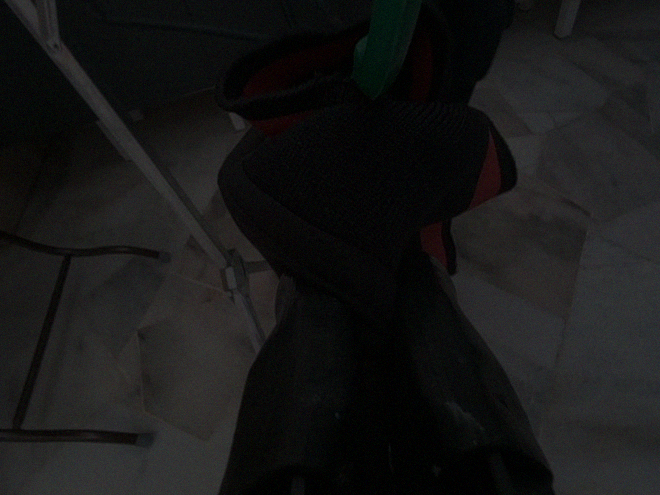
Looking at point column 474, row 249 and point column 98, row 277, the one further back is point column 98, row 277.
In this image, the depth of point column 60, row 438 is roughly 29.2 in.
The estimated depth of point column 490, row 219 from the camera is 38.8 in.
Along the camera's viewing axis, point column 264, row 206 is 3.0 in out.
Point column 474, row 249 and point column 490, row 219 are 3.8 in apart.
